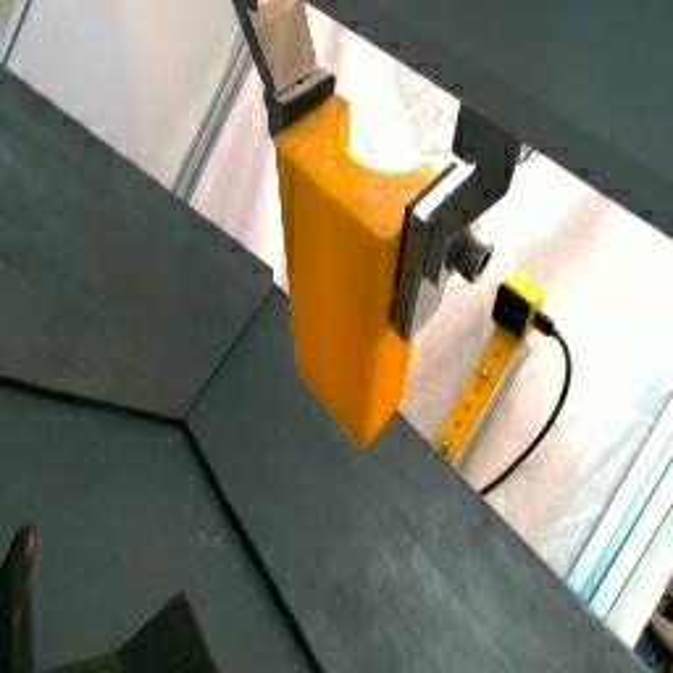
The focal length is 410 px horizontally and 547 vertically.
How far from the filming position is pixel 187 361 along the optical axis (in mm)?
482

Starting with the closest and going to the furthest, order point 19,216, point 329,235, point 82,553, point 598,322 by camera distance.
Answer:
point 329,235
point 82,553
point 19,216
point 598,322

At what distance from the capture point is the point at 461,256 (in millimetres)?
108

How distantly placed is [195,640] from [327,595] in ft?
0.48

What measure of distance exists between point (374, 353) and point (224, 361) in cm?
41.7

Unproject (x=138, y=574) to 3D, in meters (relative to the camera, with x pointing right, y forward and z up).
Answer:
(-0.134, 0.287, -0.124)

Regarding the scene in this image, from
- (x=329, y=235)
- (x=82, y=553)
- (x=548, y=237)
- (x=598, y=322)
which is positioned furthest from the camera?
(x=548, y=237)

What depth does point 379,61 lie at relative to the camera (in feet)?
2.61

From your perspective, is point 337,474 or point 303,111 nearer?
point 303,111

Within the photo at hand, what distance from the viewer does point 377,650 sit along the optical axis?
1.068 ft

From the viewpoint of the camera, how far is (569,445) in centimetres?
46.5

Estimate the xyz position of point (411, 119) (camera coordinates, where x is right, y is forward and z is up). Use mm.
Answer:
(148, 731, 294)

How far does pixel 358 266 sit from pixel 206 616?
0.865 ft

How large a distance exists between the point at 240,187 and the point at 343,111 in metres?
0.76

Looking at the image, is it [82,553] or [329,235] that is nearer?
[329,235]

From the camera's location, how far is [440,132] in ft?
2.28

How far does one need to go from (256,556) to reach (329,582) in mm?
70

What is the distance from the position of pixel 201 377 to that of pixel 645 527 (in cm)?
47.5

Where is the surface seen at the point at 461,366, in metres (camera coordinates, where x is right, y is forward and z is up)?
(0.177, 0.548, -0.027)

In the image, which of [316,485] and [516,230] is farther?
[516,230]

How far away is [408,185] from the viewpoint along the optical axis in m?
0.12

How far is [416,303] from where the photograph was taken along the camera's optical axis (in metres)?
0.12

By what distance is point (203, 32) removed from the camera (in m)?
0.92
